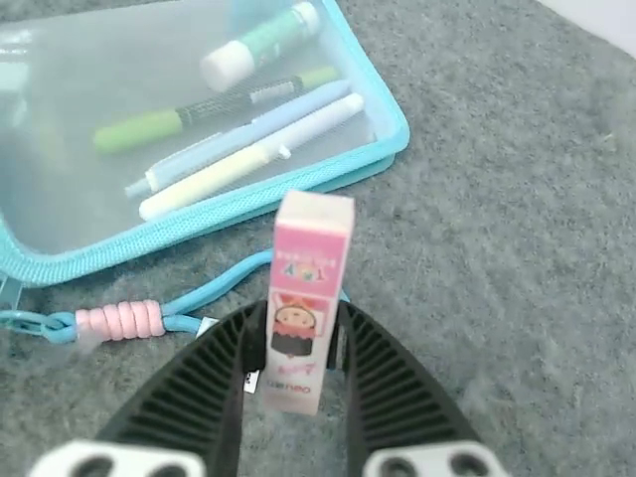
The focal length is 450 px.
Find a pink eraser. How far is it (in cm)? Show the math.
Pixel: (311, 249)
Endpoints: (268, 294), (337, 308)
Apparent span = √((337 - 268)² + (308 - 294)²) = 70 px
Actual span ≈ 1.7 cm
Depth = focal length · actual span / apparent span = 450 · 1.7 / 70 = 10.9 cm
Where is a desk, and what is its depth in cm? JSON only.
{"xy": [518, 199], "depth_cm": 27.7}
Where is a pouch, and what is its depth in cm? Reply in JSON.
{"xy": [119, 89], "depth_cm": 23.1}
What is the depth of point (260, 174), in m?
0.233
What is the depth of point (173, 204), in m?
0.212
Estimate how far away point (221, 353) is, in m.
0.104
